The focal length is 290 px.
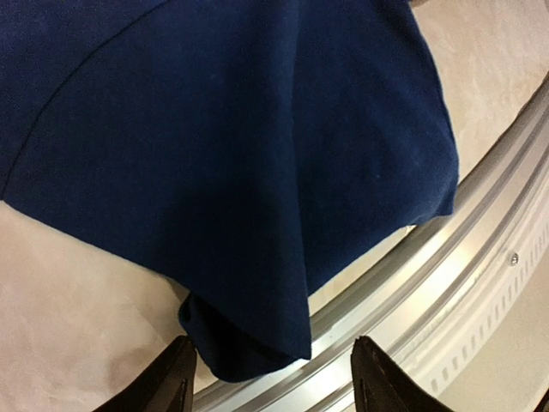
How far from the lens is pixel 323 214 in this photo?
115 millimetres

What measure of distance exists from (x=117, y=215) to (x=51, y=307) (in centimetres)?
5.0

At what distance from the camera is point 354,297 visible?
12.8 centimetres

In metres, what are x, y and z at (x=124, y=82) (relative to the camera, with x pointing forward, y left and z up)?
(0.089, 0.052, 0.042)

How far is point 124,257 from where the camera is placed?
0.314 feet

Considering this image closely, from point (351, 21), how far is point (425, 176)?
80 mm

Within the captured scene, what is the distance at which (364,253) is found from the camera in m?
0.122

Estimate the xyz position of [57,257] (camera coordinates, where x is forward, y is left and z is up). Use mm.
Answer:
(89, 81, -21)

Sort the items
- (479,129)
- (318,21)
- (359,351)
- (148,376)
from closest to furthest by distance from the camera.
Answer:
(148,376), (359,351), (318,21), (479,129)

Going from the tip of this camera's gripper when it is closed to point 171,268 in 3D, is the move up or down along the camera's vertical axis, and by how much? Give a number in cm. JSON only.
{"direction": "up", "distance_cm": 2.8}

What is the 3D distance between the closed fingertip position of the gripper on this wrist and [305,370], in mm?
44

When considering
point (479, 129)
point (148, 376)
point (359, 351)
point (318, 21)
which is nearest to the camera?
point (148, 376)

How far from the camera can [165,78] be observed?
9.3 cm

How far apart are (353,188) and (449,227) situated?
0.075 m

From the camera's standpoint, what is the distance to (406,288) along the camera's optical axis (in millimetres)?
137

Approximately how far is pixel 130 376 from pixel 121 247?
0.058 metres

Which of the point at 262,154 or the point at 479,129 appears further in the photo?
the point at 479,129

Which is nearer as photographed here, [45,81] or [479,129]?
[45,81]

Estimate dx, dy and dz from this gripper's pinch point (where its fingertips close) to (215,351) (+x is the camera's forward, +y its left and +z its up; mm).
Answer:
(10, 22, -6)

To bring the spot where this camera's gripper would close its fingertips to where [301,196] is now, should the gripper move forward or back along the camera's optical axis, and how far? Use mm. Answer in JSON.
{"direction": "forward", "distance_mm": 20}

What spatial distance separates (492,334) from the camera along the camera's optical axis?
17.4cm

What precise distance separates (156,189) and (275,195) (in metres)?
0.042

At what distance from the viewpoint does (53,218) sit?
87 mm

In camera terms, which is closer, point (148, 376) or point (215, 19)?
point (148, 376)

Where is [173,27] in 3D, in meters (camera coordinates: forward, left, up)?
(0.092, 0.037, 0.065)

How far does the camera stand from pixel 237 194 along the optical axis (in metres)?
0.102

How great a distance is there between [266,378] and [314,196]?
8.5cm
